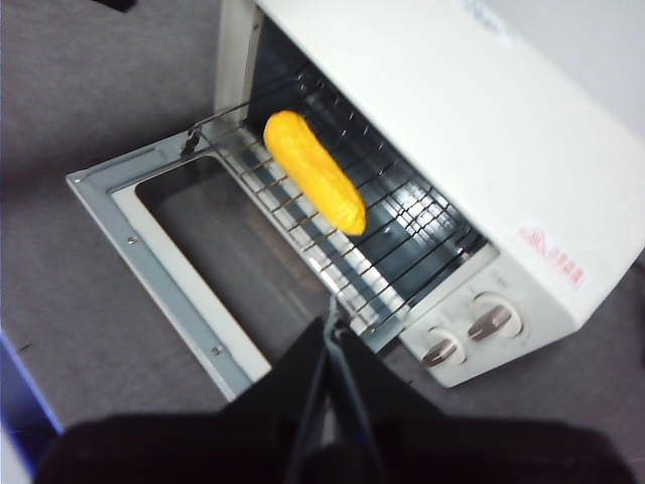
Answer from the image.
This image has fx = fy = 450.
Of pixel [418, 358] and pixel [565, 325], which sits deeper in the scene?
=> Pixel [418, 358] is further away.
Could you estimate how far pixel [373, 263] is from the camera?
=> Pixel [373, 263] sits about 42.9 cm away.
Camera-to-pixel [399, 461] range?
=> Around 5.9 cm.
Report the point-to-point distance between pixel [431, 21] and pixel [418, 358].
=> Best guess: 29.5 cm.
